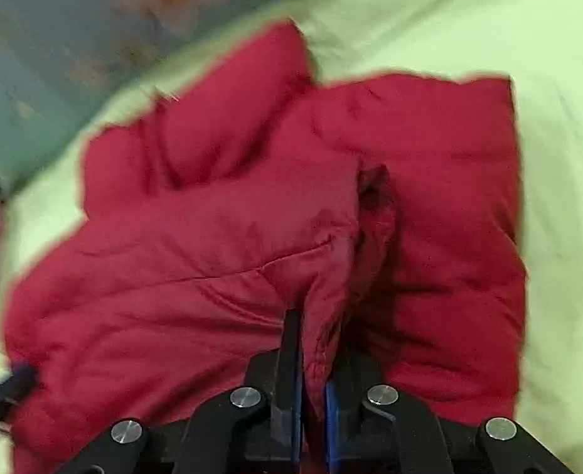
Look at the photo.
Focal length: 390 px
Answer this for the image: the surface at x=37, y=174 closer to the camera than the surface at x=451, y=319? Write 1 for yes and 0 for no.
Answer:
0
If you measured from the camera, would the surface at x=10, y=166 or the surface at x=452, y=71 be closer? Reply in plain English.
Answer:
The surface at x=10, y=166 and the surface at x=452, y=71 differ in depth, and the closer of them is the surface at x=452, y=71.
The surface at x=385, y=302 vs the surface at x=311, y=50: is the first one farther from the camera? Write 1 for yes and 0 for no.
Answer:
0
